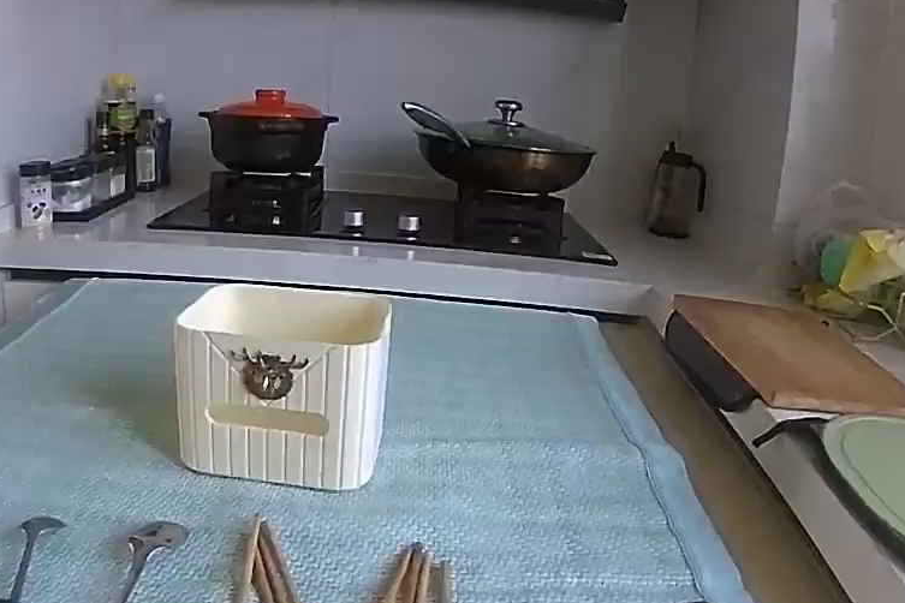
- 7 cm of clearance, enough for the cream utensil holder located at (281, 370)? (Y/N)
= N
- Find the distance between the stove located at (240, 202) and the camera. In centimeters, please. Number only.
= 125.9
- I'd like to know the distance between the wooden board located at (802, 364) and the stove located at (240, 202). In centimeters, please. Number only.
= 93.5
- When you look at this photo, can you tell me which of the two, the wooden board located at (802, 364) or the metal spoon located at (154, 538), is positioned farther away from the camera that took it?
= wooden board
